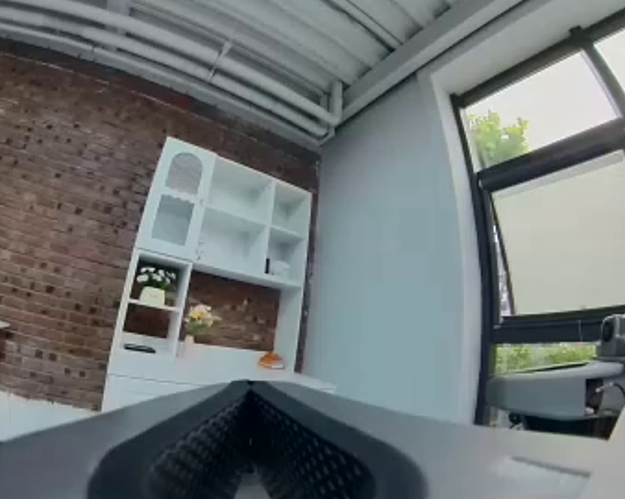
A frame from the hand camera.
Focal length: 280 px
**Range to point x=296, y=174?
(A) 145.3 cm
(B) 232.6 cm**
B

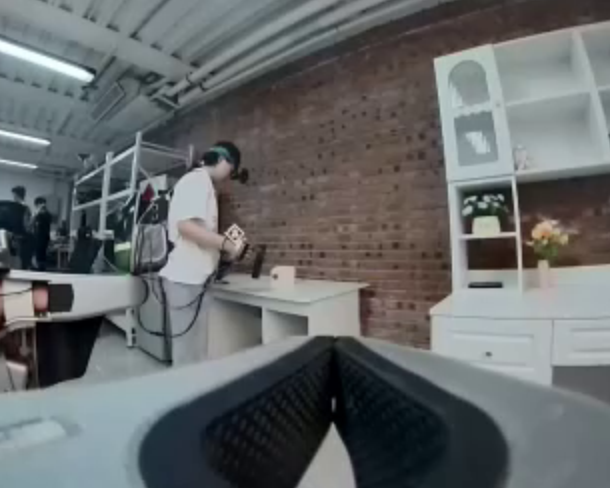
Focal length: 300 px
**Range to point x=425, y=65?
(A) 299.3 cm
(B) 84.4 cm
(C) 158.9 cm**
C

